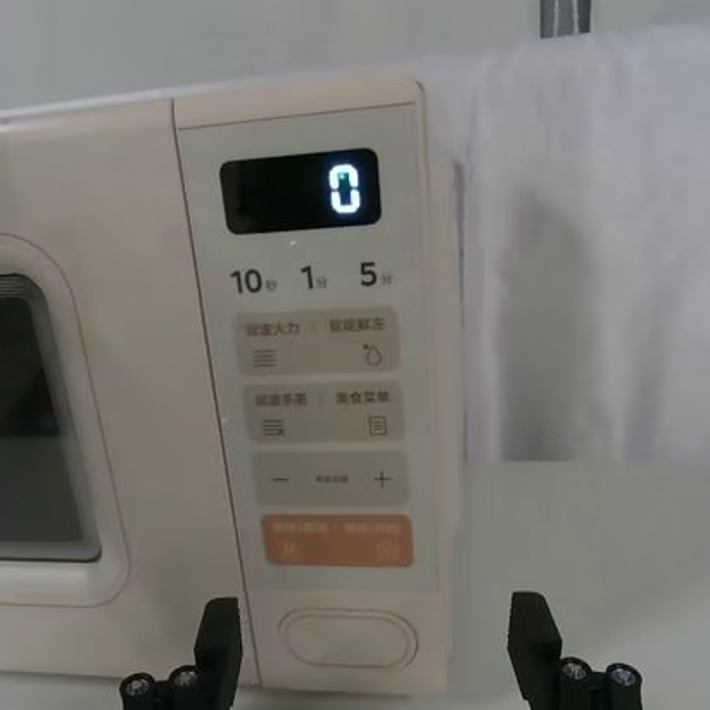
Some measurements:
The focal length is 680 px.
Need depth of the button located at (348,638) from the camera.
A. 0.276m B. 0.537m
A.
